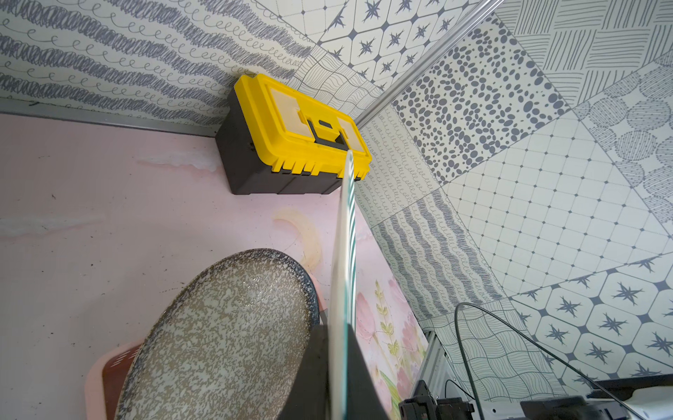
Prompt: Which of these two is further from the camera: the spot at pixel [297, 365], the speckled glazed plate at [226, 335]? Reply in plain English.
Response: I think the spot at pixel [297, 365].

Prompt: Give the depth of the spot at pixel [368, 61] relative to the camera. Reply in plain English.
Response: Depth: 23.9 in.

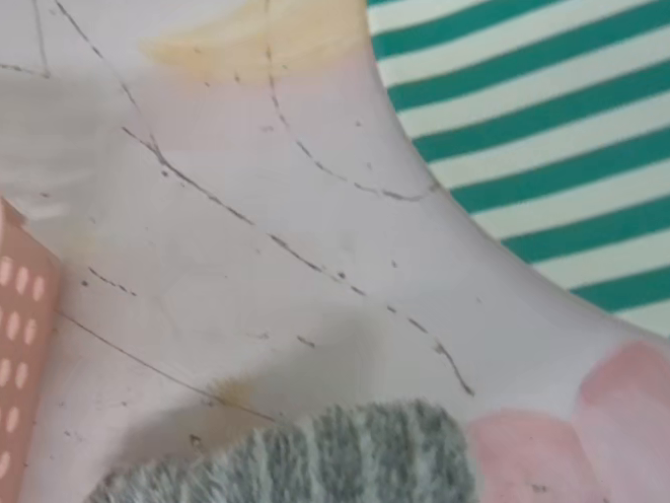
Prompt: Give the depth of the spot at pixel [408, 206] relative to the camera. Reply in plain English.
Response: Depth: 10.1 in.

